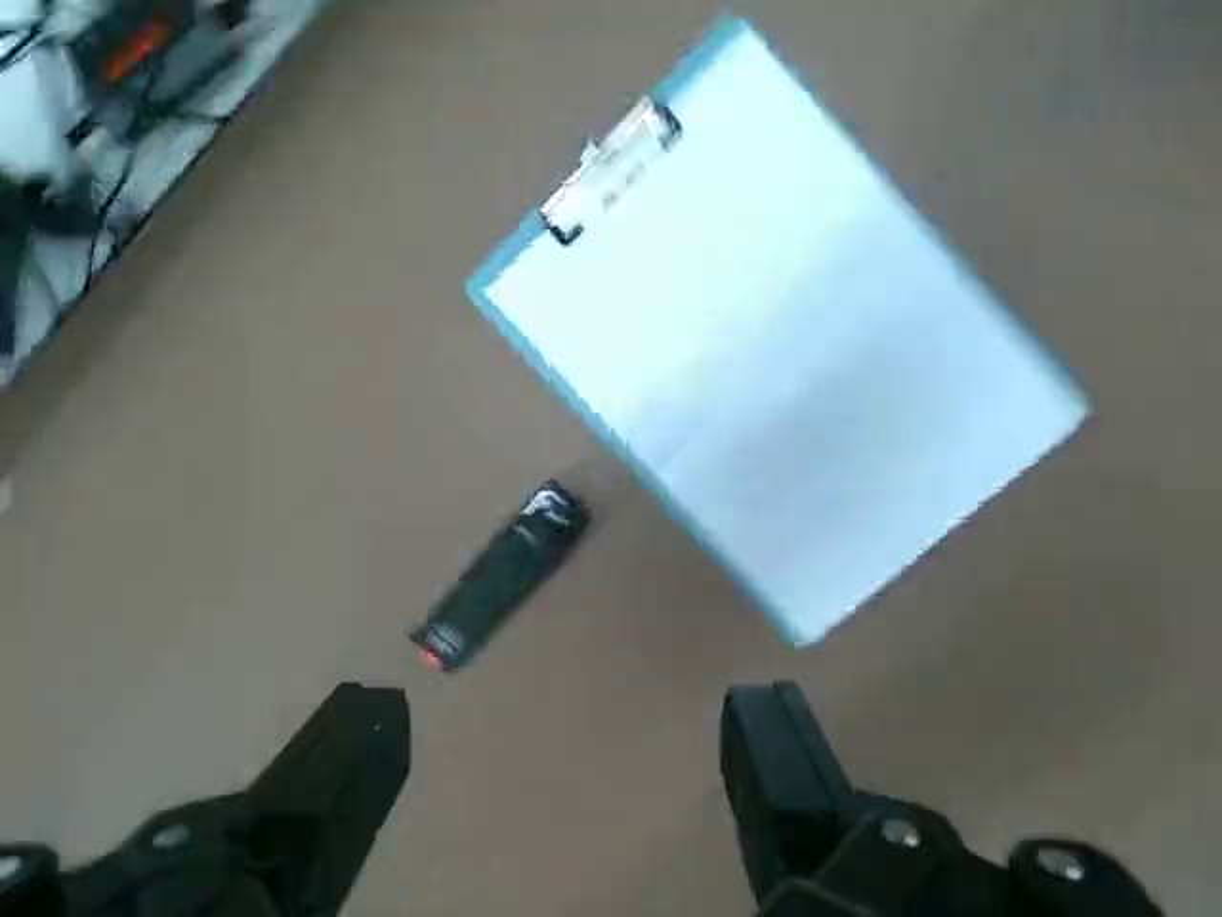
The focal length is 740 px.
Check the length of the stapler. No need to be exact. 5 inches
Is the stapler more than 2.1 inches in width? No
